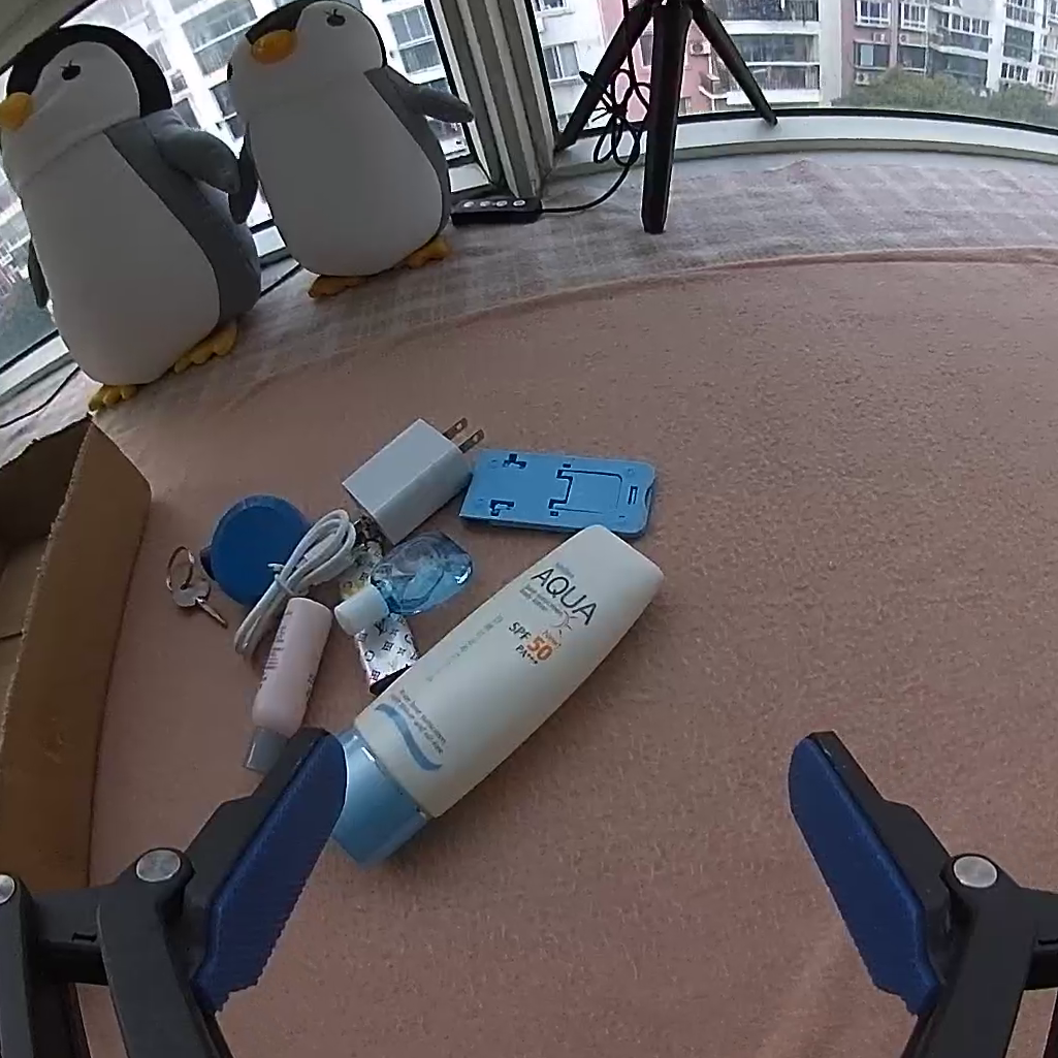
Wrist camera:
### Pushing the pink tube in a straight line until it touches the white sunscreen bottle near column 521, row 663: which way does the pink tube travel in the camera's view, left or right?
Right

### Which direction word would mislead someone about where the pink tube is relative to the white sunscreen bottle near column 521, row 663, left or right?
Right

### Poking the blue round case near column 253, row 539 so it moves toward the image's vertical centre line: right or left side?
Left

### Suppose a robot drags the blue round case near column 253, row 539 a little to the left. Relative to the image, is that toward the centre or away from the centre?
Away from the centre

